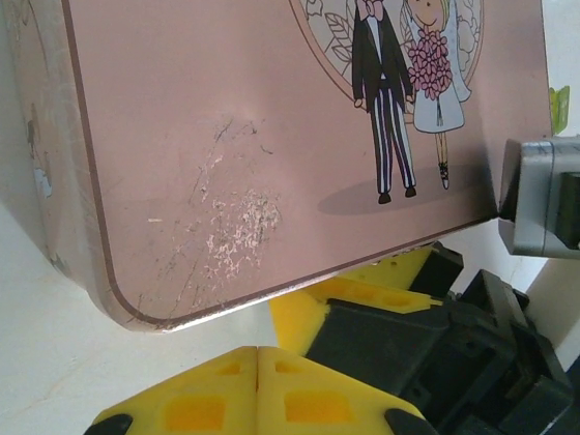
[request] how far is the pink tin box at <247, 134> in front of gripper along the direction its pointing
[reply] The pink tin box at <247, 134> is 1.7 inches ahead.
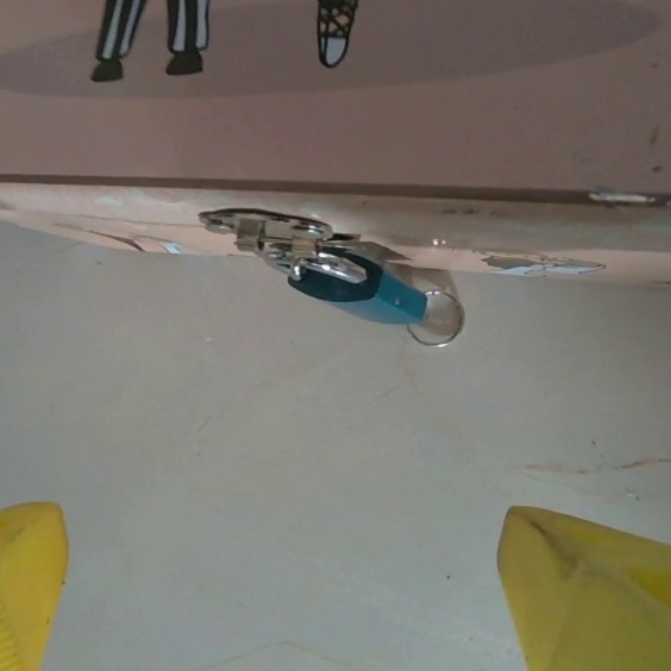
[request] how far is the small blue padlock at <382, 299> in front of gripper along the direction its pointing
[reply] The small blue padlock at <382, 299> is 1.6 inches ahead.
